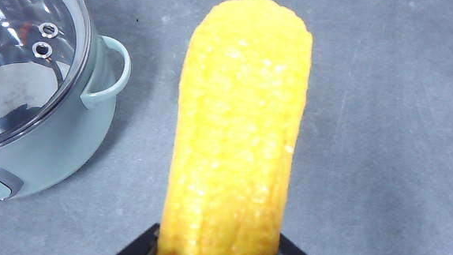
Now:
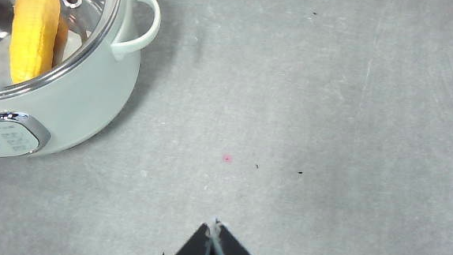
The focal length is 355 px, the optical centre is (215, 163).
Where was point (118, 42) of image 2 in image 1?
[88, 92]
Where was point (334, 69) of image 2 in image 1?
[309, 102]
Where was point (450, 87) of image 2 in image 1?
[424, 117]
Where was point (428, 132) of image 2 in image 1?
[401, 164]
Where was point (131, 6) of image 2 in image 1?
[102, 54]
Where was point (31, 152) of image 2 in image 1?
[2, 199]
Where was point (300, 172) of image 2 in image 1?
hidden
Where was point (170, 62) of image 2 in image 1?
[148, 97]
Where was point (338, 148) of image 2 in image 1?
[313, 182]
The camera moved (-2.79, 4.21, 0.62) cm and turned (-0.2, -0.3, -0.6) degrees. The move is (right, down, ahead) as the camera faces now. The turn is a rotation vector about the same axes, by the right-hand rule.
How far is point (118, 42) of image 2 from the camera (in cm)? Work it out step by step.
In image 1: (88, 92)
Lens distortion: small
Without the rotation = (88, 92) rotated by (0.2, 0.3, 0.6) degrees = (91, 90)
Parallax in y = 90 − 42 = 48 px
Pixels from centre = 90 − 163 = -73 px
Depth = (focal length × move down − pixels from centre × move ahead) ÷ parallax = (355 × 4.21 − (-73) × 0.62) ÷ 48 = (1494.55 − (-45.26)) ÷ 48 = 1539.81 ÷ 48 = 32.1 cm
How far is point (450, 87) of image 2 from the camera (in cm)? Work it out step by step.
In image 1: (424, 117)
Lens distortion: small
Without the rotation = (424, 117) rotated by (0.2, 0.3, 0.6) degrees = (427, 118)
Parallax in y = 118 − 87 = 31 px
Pixels from centre = 118 − 163 = -45 px
Depth = (focal length × move down − pixels from centre × move ahead) ÷ parallax = (355 × 4.21 − (-45) × 0.62) ÷ 31 = (1494.55 − (-27.9)) ÷ 31 = 1522.45 ÷ 31 = 49.1 cm
